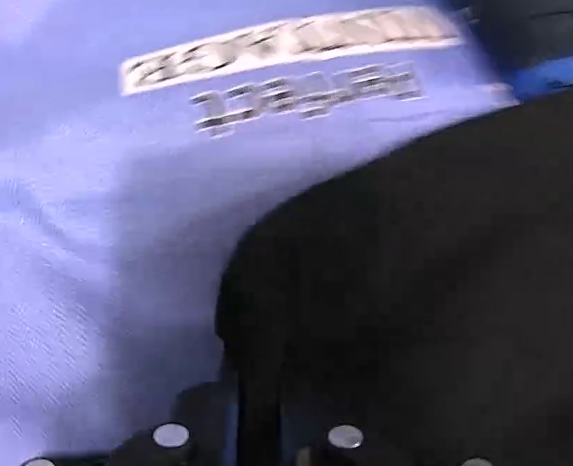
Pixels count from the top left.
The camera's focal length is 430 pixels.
**Distance of pixel (532,155) from the lens?**
17 centimeters

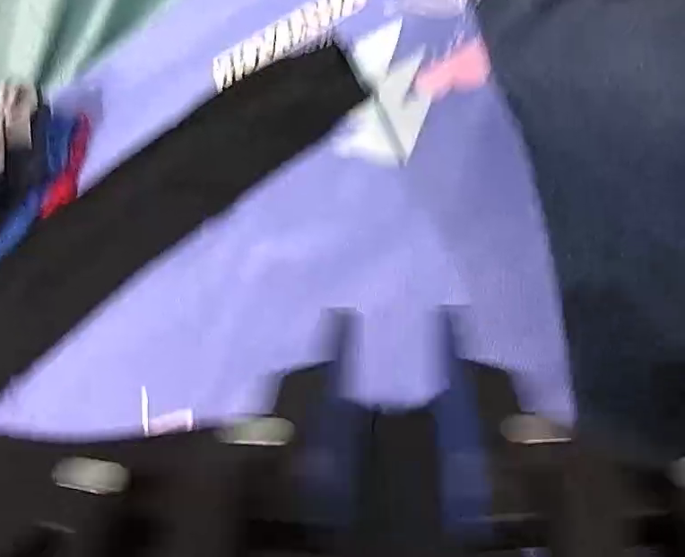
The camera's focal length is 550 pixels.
**Distance of pixel (297,210) from the lens?**
39 centimeters

